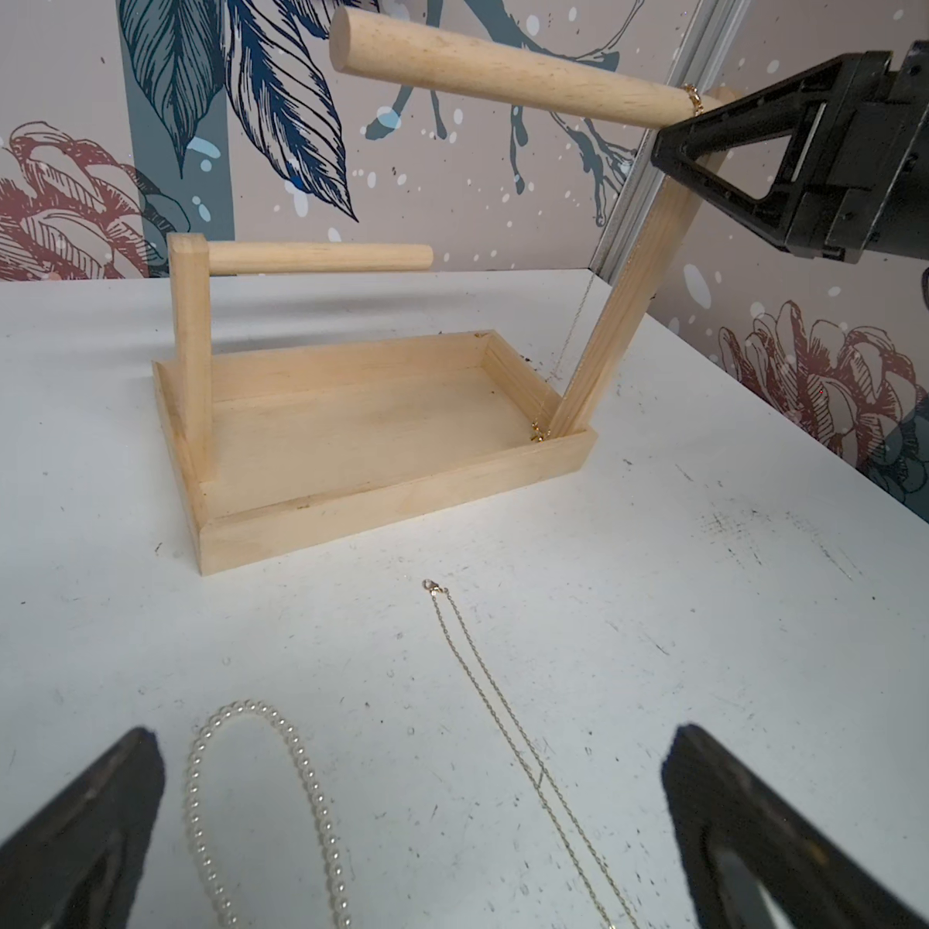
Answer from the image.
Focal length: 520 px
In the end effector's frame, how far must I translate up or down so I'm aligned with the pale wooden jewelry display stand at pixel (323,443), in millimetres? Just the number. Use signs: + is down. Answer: 82
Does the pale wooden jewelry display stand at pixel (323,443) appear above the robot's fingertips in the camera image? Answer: yes
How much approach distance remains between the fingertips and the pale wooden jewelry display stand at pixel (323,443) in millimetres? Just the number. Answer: 290
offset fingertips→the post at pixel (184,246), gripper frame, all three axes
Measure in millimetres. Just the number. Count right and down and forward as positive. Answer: (-105, -59, 196)
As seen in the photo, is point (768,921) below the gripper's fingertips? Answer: yes
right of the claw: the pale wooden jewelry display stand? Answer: no
